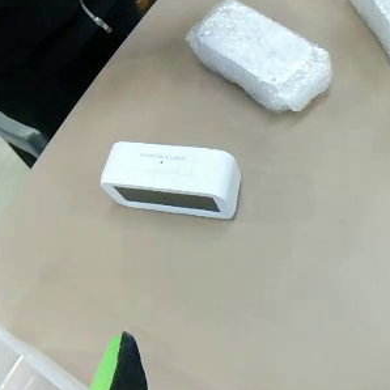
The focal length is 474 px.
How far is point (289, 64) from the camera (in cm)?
49.7
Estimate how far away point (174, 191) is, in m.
0.448
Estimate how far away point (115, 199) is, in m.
0.509
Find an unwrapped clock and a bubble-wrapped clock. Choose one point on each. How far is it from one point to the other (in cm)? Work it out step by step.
Unwrapped clock: at (169, 177), depth ≈ 45.0 cm
Bubble-wrapped clock: at (258, 52), depth ≈ 50.9 cm
Difference across the image ≈ 16.6 cm
Depth difference = 50.9 - 45.0 = 5.9 cm
Straight-line distance = sqrt(difference across the image^2 + depth difference^2) = sqrt(16.6^2 + 5.9^2) = 17.6 cm
